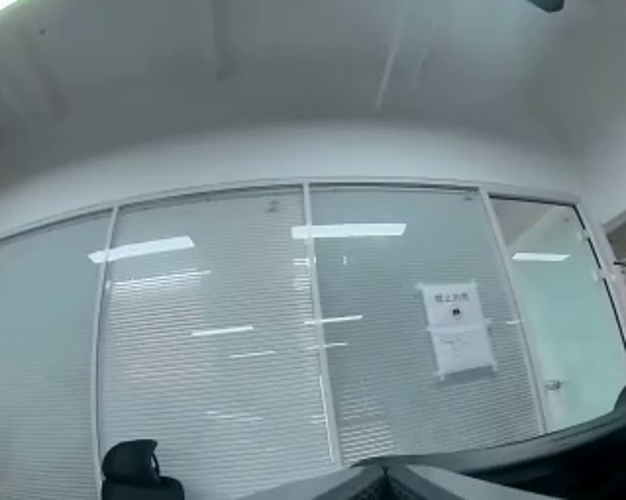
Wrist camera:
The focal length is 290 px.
Prompt: Depth of the white paper notice at <456, 328> from the viewer? Answer in metres. Roughly is fine.
Response: 1.3 meters

Prompt: Tell me which of the spot at <254, 153> and the spot at <216, 238> is more distant from the lens.
Response: the spot at <254, 153>

Prompt: By what amount is the spot at <375, 118> deeper than the spot at <313, 250>? Answer in metres. Roughly is fine.
Response: 0.5 meters

Prompt: Estimate the camera's range to the spot at <222, 161>. Answer in metres. Roughly is fine.
Response: 1.8 meters

Prompt: Which lies at the greater depth: the spot at <152, 130> or the spot at <222, 214>?
Response: the spot at <152, 130>

Prompt: For the log: distance between the white paper notice at <456, 328> and the spot at <152, 130>? Answer in metres. Roughly is fine.
Response: 2.2 meters

Prompt: How far is the spot at <375, 118> located from the spot at <313, 250>? Answer in metres. Roughly is fine.
Response: 1.1 meters

